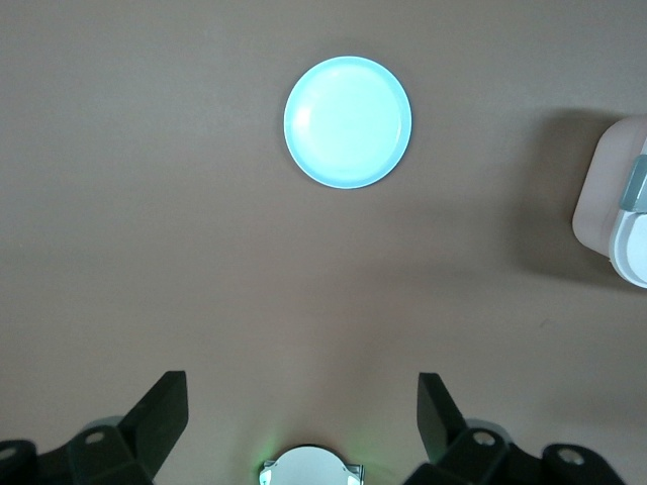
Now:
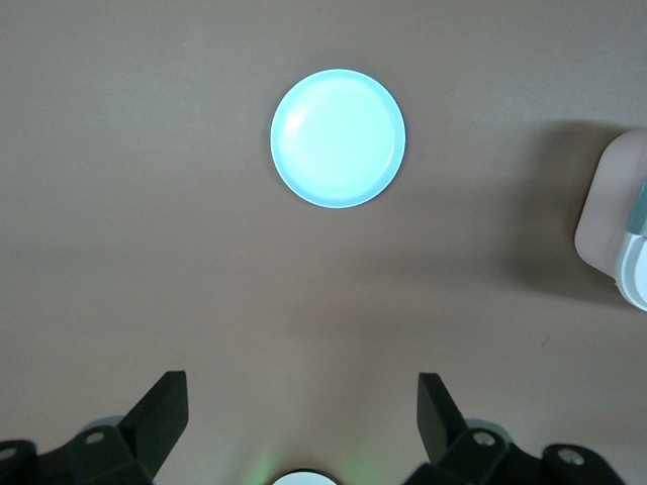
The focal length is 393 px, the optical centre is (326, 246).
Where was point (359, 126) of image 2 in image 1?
[368, 111]
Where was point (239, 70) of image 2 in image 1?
[255, 56]
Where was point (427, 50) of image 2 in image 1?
[433, 39]
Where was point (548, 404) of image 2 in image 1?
[546, 384]
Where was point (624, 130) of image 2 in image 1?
[620, 117]
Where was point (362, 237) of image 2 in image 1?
[369, 218]
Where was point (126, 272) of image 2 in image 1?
[144, 249]
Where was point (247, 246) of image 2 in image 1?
[259, 225]
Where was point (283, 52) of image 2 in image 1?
[297, 39]
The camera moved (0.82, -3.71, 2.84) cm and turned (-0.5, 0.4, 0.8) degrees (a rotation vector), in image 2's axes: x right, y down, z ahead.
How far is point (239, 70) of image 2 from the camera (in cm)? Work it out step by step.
In image 1: (255, 56)
Lens distortion: small
Without the rotation = (255, 56) rotated by (0.5, -0.4, -0.8) degrees = (249, 53)
Disparity in y = 53 - 70 = -17 px
Pixels from centre = 53 - 246 = -193 px
Depth = (focal length × move down - pixels from centre × move ahead) / disparity = (393 × (-3.71) - (-193) × 2.84) / (-17) = (-1458.03 - (-548.12)) / (-17) = -909.91 / (-17) = 53.5 cm
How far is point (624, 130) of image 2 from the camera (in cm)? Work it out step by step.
In image 1: (620, 117)
Lens distortion: small
Without the rotation = (620, 117) rotated by (0.5, -0.4, -0.8) degrees = (615, 110)
Disparity in y = 110 - 130 = -20 px
Pixels from centre = 110 - 246 = -136 px
Depth = (focal length × move down - pixels from centre × move ahead) / disparity = (393 × (-3.71) - (-136) × 2.84) / (-20) = (-1458.03 - (-386.24)) / (-20) = -1071.79 / (-20) = 53.6 cm
